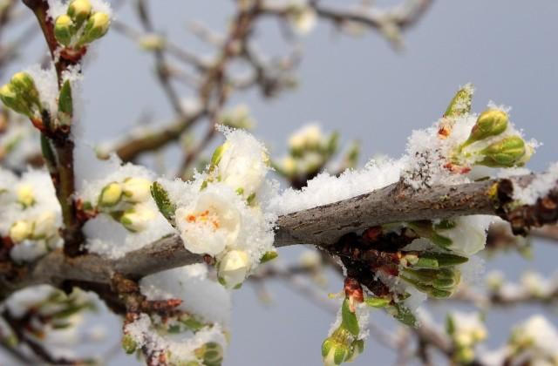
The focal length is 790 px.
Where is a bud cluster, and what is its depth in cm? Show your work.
Position in the image: (223, 209)
Edge pixels: (223, 127), (225, 286)
Size in pixels = √((225 - 223)² + (286 - 127)²) = 159 px
Real size ≈ 2.9 cm
Depth = focal length × real size / size in pixels = 790 × 2.9 / 159 = 14.4 cm
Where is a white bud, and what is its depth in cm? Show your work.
Position in the image: (208, 224)
Edge pixels: (180, 233), (239, 213)
Size in pixels = √((239 - 180)² + (233 - 213)²) = 62 px
Real size ≈ 1.1 cm
Depth = focal length × real size / size in pixels = 790 × 1.1 / 62 = 14.0 cm
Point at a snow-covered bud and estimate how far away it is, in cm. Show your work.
Position in the image: (241, 163)
Edge pixels: (231, 133), (252, 193)
Size in pixels = √((252 - 231)² + (193 - 133)²) = 64 px
Real size ≈ 1.2 cm
Depth = focal length × real size / size in pixels = 790 × 1.2 / 64 = 14.8 cm
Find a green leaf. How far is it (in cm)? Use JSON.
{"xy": [65, 104], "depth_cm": 17.2}
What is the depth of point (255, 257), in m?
0.146
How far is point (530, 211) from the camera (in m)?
0.122
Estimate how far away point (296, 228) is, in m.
0.146
